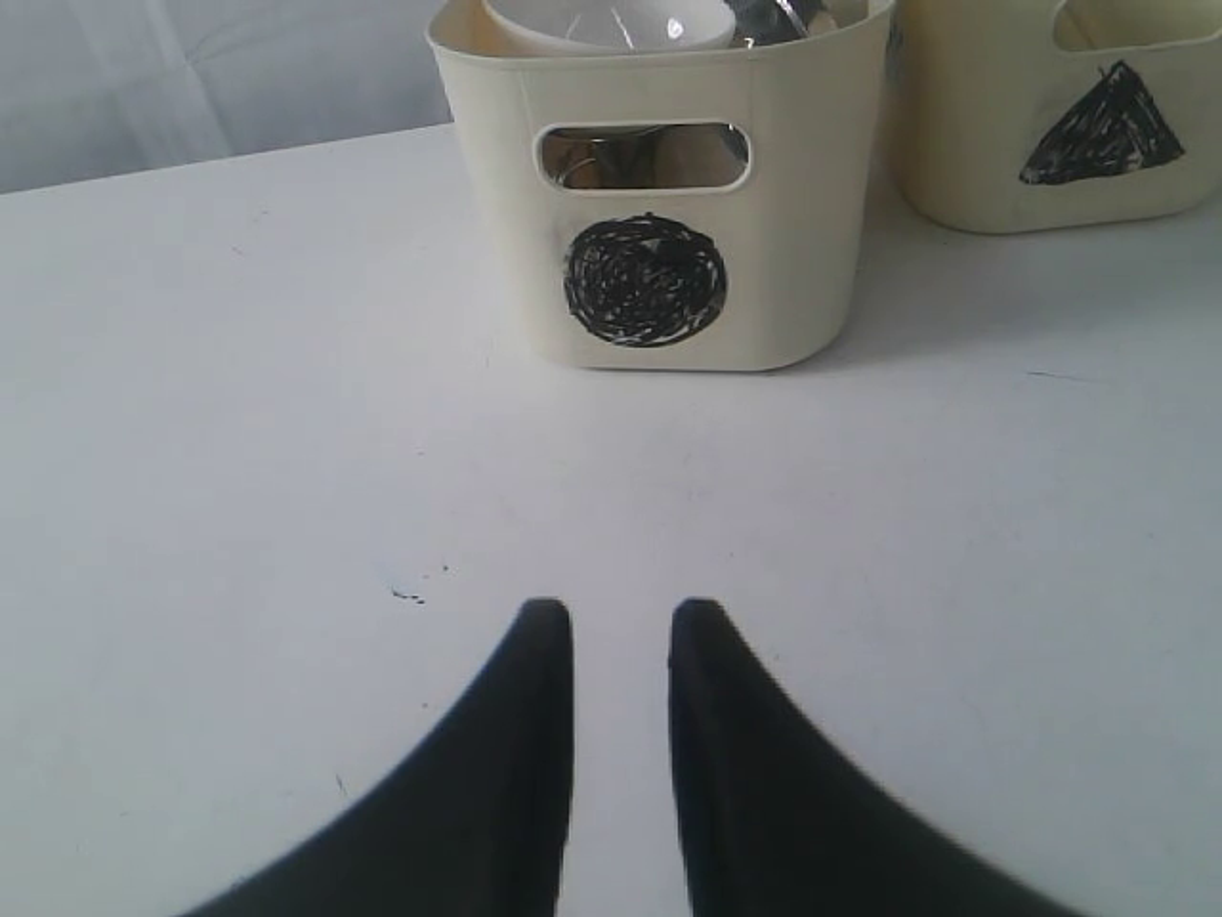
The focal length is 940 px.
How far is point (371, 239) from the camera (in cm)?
59.2
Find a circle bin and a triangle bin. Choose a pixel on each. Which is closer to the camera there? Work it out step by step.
Circle bin: at (650, 287), depth: about 40.0 cm
Triangle bin: at (1108, 134), depth: about 45.8 cm
Comparison: 40.0 < 45.8
Answer: circle bin
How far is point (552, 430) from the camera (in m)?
0.422
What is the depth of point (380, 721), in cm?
31.0
